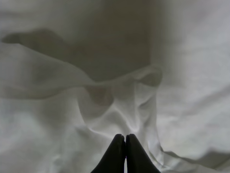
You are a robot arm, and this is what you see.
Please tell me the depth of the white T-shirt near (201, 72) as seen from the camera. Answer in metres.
0.149 m
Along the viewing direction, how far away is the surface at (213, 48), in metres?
0.148 m
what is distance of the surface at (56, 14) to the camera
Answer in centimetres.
11.3 cm
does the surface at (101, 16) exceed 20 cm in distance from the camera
no
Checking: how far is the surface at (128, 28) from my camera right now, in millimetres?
129 mm
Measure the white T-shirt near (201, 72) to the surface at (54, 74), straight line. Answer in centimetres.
13.4 cm
